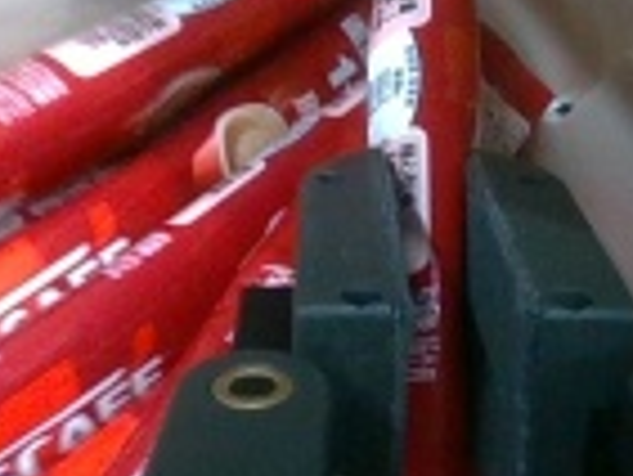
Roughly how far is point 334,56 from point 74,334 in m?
0.060

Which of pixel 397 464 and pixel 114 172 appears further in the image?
pixel 114 172

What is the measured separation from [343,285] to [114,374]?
0.033 m

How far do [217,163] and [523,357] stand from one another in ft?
0.186

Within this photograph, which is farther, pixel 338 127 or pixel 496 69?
pixel 496 69

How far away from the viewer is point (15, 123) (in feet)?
0.406

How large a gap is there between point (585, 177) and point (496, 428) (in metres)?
0.075

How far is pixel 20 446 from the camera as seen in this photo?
0.321ft

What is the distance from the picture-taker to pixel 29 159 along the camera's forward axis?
4.92 inches

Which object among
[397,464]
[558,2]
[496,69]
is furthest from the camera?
[496,69]

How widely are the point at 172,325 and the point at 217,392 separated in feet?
0.111

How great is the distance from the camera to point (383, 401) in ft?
0.256

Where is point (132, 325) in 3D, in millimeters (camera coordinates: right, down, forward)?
(-19, 9, 102)

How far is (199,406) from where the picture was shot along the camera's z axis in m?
0.069

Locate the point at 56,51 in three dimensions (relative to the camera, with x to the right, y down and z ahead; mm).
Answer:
(-35, -25, 132)

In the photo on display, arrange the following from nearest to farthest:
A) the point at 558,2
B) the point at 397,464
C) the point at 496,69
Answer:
the point at 397,464
the point at 558,2
the point at 496,69

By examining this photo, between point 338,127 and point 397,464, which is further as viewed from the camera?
point 338,127

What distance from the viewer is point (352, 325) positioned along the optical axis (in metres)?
0.076

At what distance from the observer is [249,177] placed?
0.119 metres

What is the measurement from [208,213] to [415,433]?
38 millimetres

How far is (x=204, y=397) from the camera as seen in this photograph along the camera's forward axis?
0.070m

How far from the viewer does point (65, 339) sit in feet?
0.369

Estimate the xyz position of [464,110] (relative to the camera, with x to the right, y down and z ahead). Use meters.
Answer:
(0.017, -0.015, 0.112)
